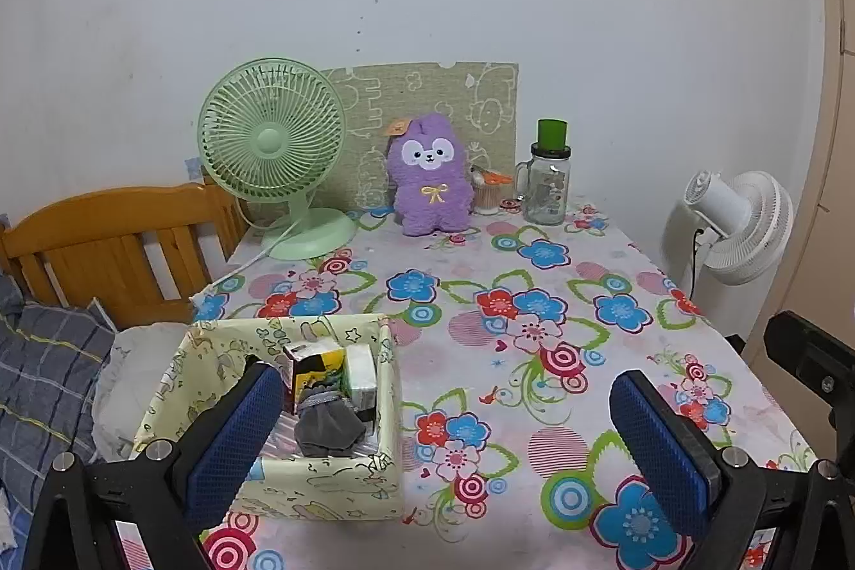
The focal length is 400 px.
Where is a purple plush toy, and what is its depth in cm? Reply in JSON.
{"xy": [427, 157], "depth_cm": 67.4}
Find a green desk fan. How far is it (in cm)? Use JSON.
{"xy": [270, 125], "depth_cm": 47.7}
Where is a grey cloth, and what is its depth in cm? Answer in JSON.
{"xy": [327, 429], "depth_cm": 26.4}
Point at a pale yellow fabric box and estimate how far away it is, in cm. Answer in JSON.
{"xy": [298, 488], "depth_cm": 21.5}
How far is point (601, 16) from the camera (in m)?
0.66
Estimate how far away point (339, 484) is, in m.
0.22
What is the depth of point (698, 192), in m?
0.75
